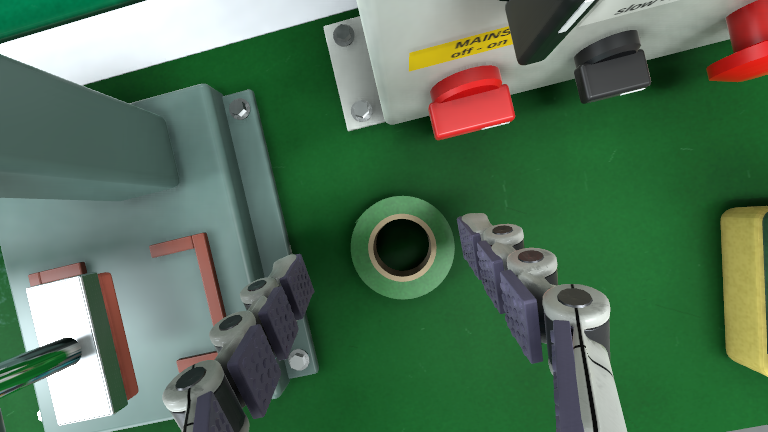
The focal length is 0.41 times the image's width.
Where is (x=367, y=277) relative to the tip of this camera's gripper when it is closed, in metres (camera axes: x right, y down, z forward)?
(-0.010, 0.013, 0.049)

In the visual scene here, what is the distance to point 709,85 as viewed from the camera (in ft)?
0.66

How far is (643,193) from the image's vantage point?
0.667 feet

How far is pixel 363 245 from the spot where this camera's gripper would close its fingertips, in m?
0.05

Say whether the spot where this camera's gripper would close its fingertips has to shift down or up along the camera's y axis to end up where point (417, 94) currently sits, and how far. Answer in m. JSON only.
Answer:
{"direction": "up", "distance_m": 0.085}

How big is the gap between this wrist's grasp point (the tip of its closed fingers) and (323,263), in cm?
8.1

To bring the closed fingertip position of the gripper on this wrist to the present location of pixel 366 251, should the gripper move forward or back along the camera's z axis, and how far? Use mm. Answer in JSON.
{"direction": "forward", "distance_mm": 49}

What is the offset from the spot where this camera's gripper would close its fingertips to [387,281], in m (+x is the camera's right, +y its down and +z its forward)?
(0.002, 0.015, 0.048)

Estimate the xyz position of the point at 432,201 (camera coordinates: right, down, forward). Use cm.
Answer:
(3.2, -0.9, 21.2)

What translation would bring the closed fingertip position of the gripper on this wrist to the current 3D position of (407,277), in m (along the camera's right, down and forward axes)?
(0.014, 0.013, 0.047)

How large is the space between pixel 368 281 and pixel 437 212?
0.06 meters

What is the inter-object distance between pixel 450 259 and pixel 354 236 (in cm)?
5.9

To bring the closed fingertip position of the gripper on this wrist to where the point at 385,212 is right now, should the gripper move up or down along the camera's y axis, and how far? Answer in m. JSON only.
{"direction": "up", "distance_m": 0.026}

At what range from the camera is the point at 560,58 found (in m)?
0.16

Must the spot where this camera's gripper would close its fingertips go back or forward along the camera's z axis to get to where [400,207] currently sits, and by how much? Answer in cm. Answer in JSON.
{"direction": "forward", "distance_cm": 4.7}

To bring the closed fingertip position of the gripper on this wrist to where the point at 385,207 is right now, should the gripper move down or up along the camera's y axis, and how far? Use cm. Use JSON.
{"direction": "up", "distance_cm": 2.9}

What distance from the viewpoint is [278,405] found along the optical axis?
22.1 cm

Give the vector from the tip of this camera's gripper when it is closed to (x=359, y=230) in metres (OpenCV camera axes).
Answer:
(-0.015, -0.015, 0.049)

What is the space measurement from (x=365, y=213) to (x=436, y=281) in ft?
0.19

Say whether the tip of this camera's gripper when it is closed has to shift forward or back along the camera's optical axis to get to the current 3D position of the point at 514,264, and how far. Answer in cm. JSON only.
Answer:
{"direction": "back", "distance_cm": 4.4}
